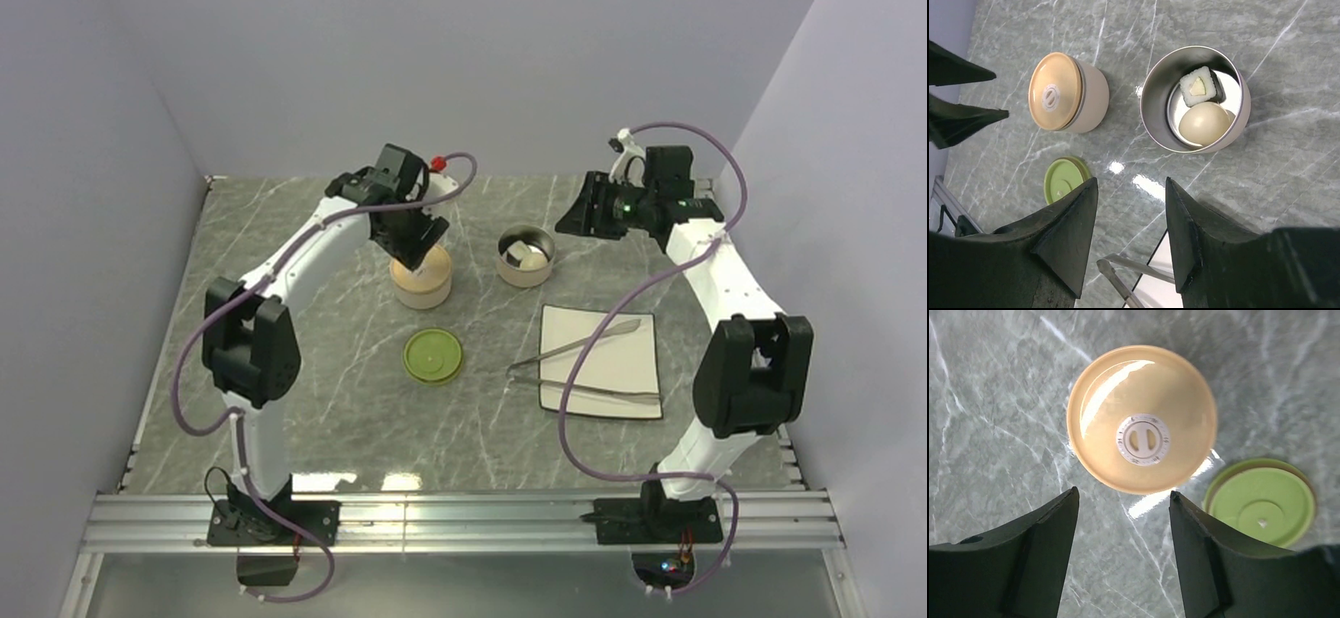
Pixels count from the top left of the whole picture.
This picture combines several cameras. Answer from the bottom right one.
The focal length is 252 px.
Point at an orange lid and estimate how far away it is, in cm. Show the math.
Location: (1141, 393)
Edge pixels: (1088, 366), (1194, 472)
Size in pixels = √((1194 - 1088)² + (472 - 366)²) = 150 px
Actual size ≈ 11.3 cm
Depth = focal length × actual size / size in pixels = 252 × 11.3 / 150 = 19.0 cm
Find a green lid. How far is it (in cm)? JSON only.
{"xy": [1263, 502], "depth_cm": 26.4}
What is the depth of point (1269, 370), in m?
0.231
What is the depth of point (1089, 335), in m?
0.242
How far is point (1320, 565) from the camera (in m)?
0.034
